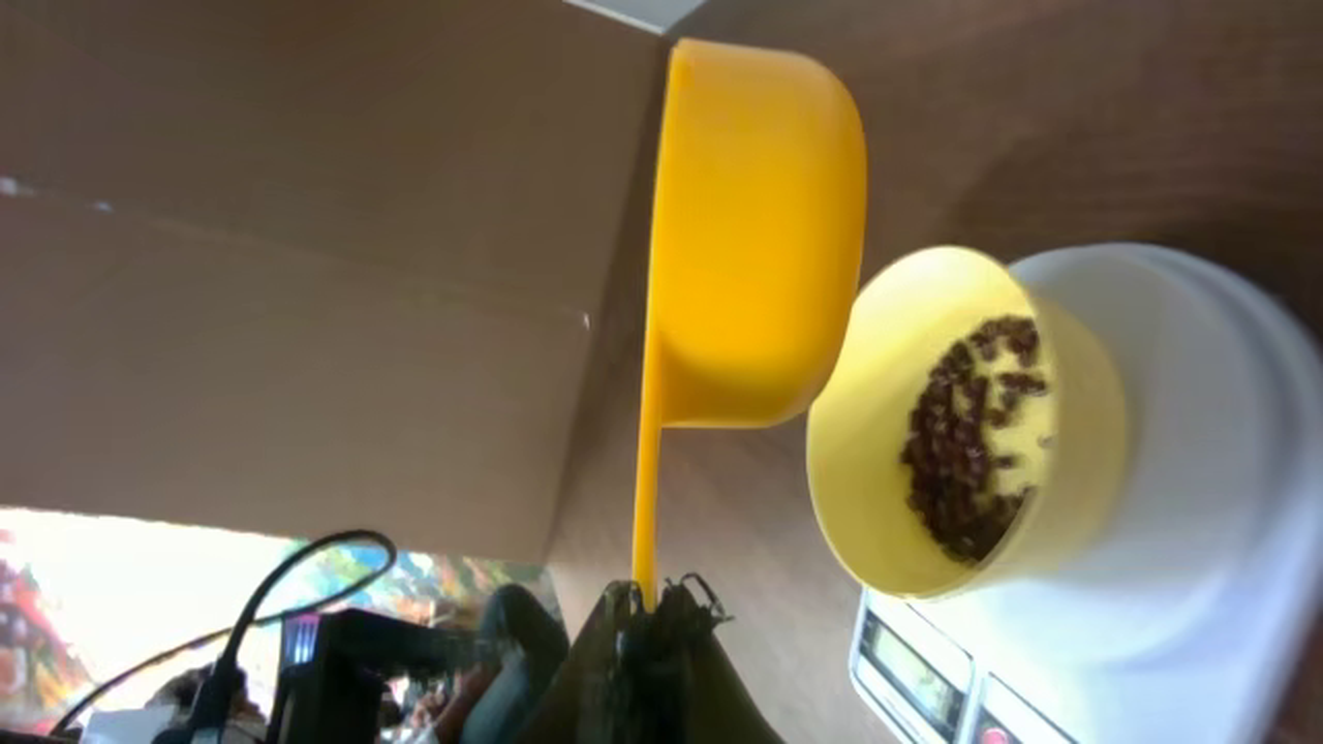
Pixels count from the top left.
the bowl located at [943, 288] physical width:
5in
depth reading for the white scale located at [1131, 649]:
8in
